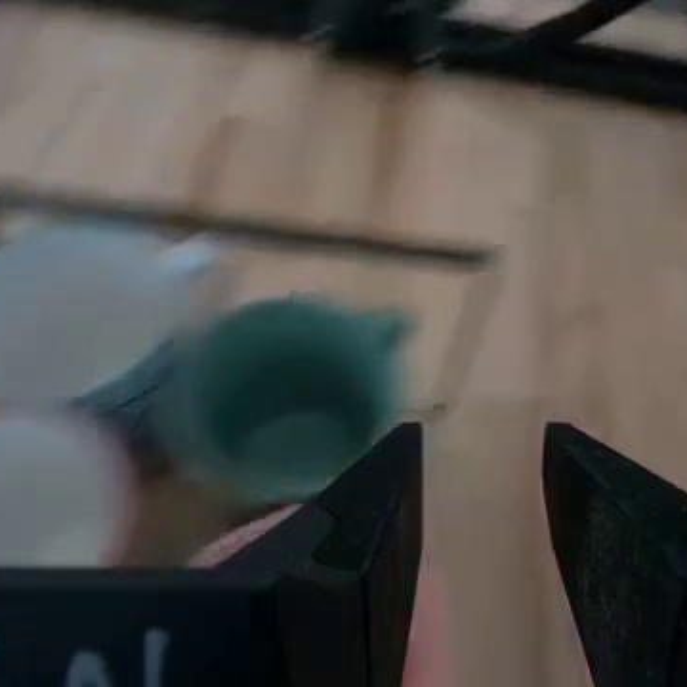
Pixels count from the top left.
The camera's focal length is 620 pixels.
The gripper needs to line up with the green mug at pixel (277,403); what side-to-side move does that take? 92 millimeters to the left
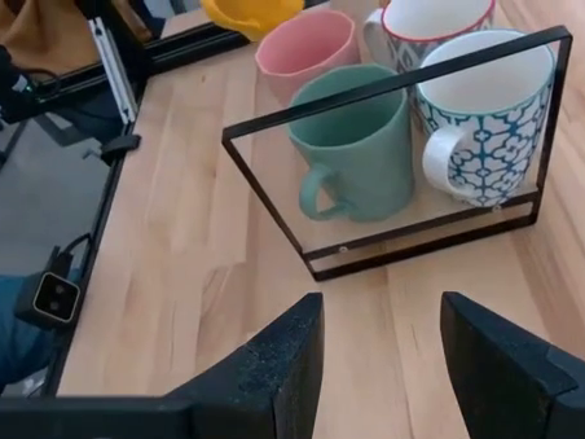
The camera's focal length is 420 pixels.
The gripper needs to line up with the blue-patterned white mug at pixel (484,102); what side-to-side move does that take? 72 millimeters to the right
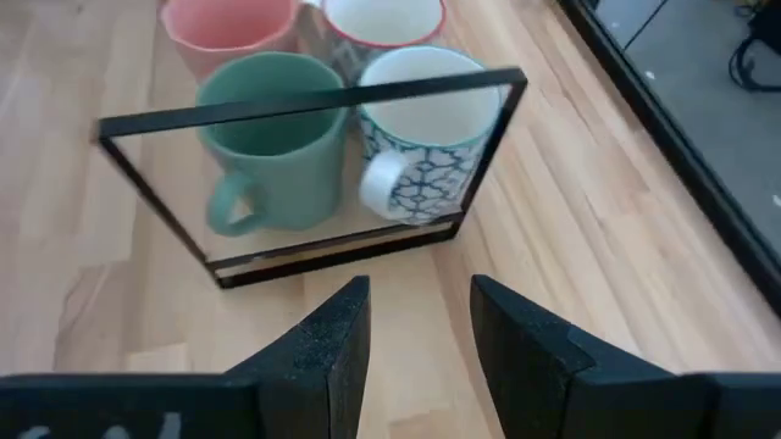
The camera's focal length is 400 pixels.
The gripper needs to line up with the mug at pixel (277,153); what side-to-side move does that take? 74 millimeters to the left
